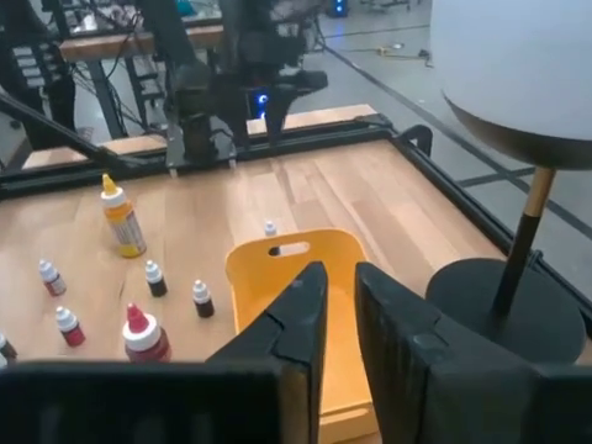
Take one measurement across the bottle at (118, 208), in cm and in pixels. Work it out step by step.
Real size ~ 11.4 cm
Edge pixels: (107, 174), (134, 255)
Size in pixels = sqrt((134 - 107)**2 + (255 - 174)**2) = 85 px
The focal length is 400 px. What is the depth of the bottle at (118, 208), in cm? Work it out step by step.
Distance = focal length * real size / size in pixels = 400 * 11.4 / 85 = 53.6 cm
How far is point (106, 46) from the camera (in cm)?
168.1
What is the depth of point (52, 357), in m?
0.418
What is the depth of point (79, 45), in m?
1.660
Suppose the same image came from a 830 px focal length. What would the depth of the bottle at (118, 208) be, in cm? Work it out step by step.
Distance = focal length * real size / size in pixels = 830 * 11.4 / 85 = 111.3 cm
